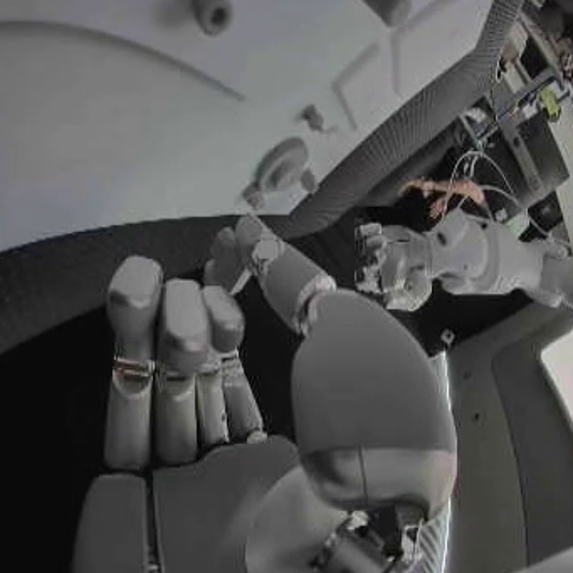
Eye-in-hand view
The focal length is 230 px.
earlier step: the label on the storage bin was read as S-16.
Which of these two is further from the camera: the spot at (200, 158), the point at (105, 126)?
the spot at (200, 158)
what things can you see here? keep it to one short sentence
two grey robot hands, a pale panel with some small grey parts on it, a dark ribbed edge, some white cables and a pinkish object in the background.
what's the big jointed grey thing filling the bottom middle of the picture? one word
hand
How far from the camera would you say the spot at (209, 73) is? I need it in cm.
approximately 9.8 centimeters
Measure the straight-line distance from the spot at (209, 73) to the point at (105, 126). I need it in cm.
approximately 5.8 centimeters
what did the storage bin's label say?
it said S-16
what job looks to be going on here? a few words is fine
not clear, maybe reaching for small parts
